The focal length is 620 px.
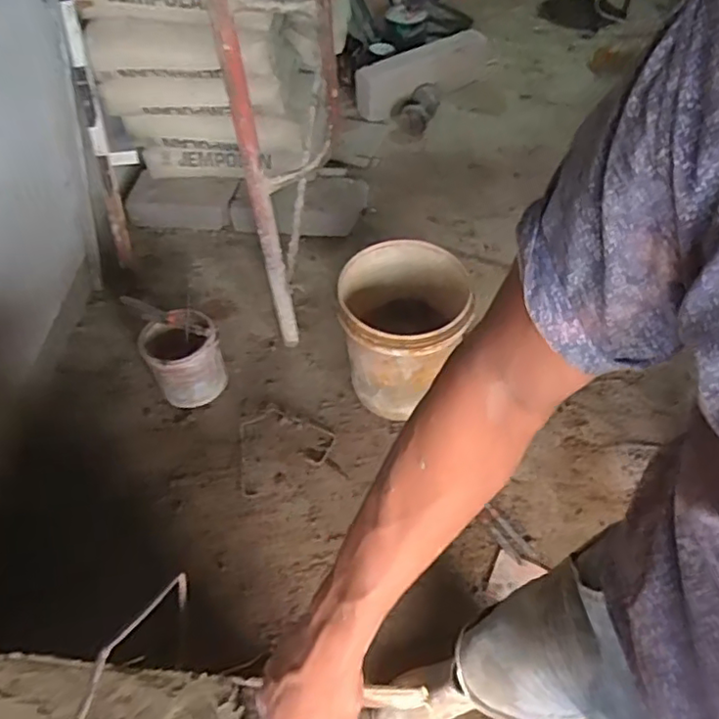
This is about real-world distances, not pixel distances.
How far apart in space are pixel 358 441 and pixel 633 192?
1334mm

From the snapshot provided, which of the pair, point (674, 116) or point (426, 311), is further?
point (426, 311)

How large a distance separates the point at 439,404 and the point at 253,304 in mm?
1525

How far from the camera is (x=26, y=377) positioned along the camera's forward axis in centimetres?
161.2

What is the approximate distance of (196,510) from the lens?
149.2 cm

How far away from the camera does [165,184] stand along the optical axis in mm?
2054

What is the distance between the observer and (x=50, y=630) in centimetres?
126.0

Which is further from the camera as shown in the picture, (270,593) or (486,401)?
(270,593)

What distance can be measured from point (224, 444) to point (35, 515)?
42.1 centimetres

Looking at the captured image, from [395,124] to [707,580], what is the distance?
219.7 cm

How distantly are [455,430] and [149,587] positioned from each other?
116.5cm

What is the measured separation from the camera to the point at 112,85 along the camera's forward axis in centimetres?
180.6

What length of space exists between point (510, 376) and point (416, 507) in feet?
0.396

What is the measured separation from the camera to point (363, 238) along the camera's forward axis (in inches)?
80.37

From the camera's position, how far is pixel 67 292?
180.1cm

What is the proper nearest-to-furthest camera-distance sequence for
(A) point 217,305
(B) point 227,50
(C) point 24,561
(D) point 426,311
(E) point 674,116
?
(E) point 674,116 < (B) point 227,50 < (C) point 24,561 < (D) point 426,311 < (A) point 217,305

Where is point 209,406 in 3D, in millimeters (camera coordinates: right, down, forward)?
(-386, 119, 1645)

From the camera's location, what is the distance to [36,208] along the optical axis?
1688 millimetres

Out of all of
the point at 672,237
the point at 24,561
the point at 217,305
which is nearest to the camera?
the point at 672,237

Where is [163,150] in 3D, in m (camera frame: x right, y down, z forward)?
(-0.624, -0.674, 1.983)

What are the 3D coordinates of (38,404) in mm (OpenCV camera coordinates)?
(-791, 108, 1592)

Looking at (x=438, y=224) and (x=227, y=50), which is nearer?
(x=227, y=50)

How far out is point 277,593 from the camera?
134.5 cm
